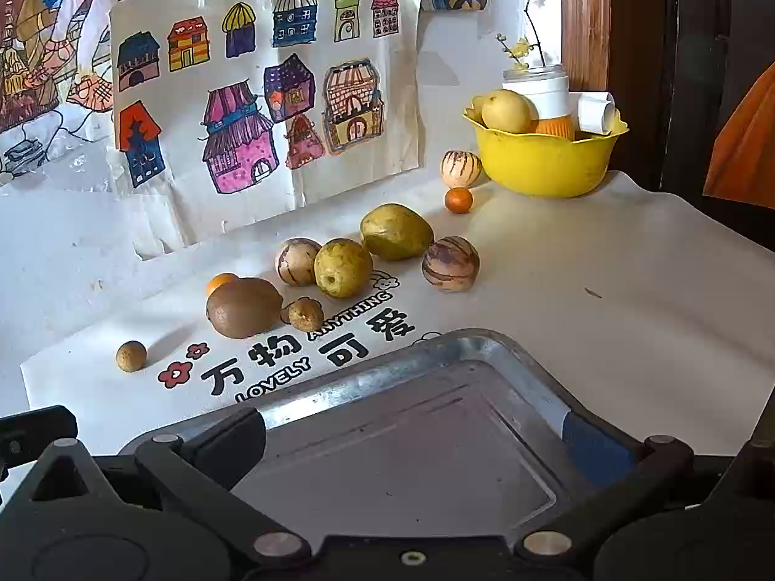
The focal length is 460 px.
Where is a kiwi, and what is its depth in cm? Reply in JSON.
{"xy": [244, 307], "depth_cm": 35.6}
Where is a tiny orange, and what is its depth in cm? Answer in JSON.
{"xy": [458, 200], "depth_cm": 53.0}
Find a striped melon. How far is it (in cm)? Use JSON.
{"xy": [459, 167], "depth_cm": 56.9}
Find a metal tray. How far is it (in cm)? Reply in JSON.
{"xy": [427, 444], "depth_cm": 28.8}
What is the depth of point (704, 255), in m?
0.444
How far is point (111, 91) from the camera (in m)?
0.321
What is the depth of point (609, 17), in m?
0.499
